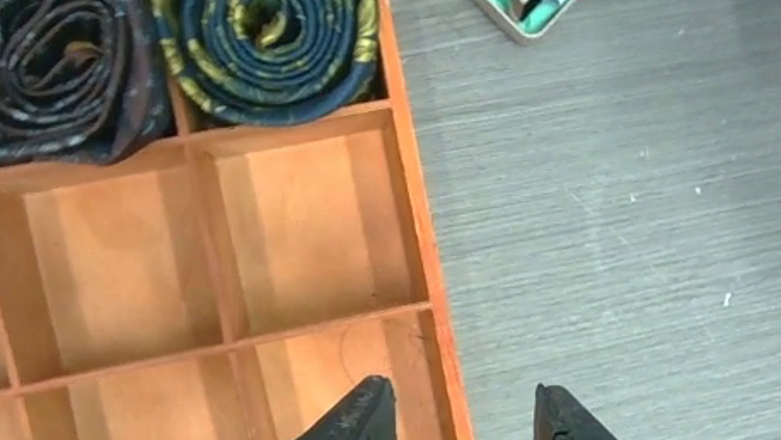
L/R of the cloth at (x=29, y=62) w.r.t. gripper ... left
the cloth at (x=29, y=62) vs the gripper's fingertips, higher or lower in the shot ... higher
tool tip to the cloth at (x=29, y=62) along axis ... 18 centimeters
